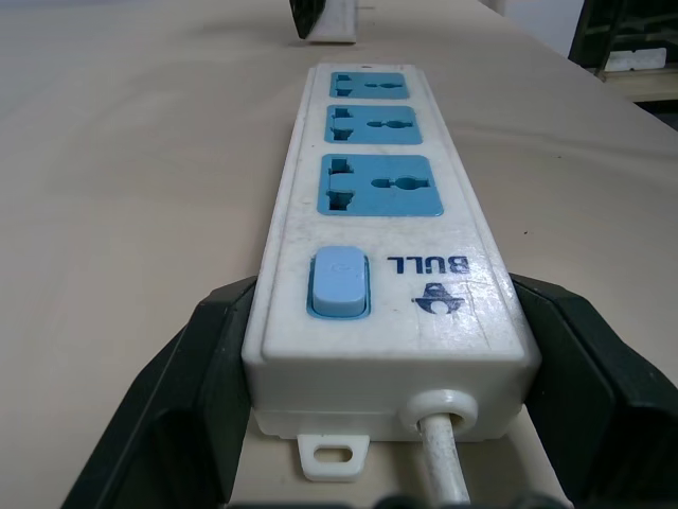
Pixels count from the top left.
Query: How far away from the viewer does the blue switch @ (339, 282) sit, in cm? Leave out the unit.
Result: 8
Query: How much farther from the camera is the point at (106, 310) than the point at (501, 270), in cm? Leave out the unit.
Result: 4
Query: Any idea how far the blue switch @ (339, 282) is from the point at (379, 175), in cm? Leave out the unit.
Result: 5
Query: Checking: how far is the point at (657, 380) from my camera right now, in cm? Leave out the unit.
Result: 6
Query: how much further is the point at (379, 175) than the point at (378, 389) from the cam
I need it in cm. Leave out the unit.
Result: 4
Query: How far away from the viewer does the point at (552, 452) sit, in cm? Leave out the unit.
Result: 7
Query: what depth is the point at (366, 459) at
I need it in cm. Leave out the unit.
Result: 9
